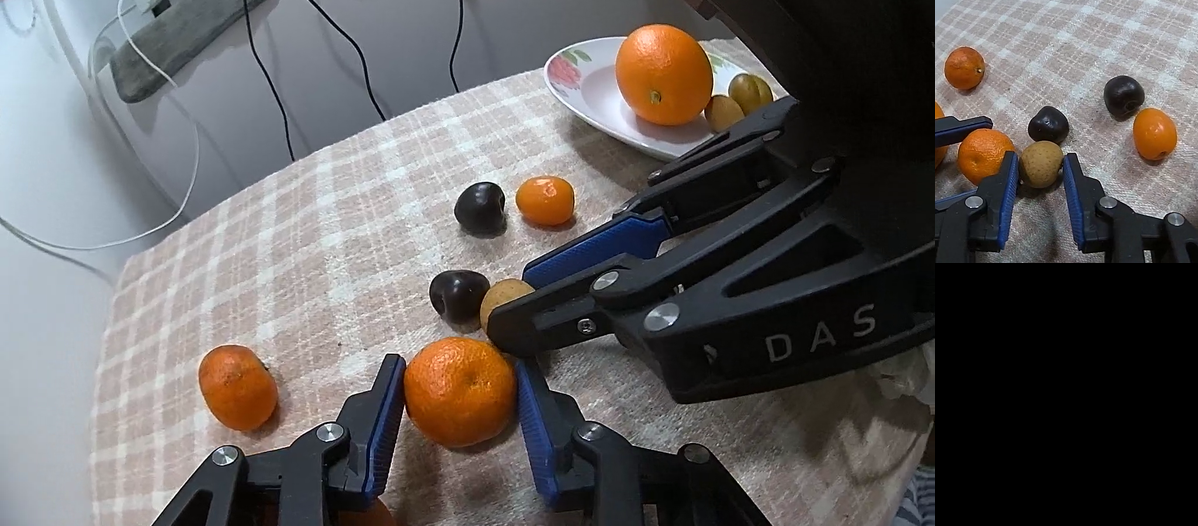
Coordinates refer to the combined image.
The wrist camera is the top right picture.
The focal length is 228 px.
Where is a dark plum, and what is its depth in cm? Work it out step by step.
Location: (1048, 124)
Opposite edges: (1035, 115), (1063, 140)
Size in pixels = √((1063 − 1035)² + (140 − 115)²) = 38 px
True size ≈ 2.2 cm
Distance = focal length × true size / size in pixels = 228 × 2.2 / 38 = 13.2 cm
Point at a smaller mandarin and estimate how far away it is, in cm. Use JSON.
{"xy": [964, 68], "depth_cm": 18.8}
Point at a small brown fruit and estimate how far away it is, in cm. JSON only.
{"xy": [1040, 164], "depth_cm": 11.6}
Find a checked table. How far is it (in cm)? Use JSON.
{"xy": [1127, 24], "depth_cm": 17.0}
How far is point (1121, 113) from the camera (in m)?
0.13
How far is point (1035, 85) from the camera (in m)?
0.18
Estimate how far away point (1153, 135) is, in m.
0.10
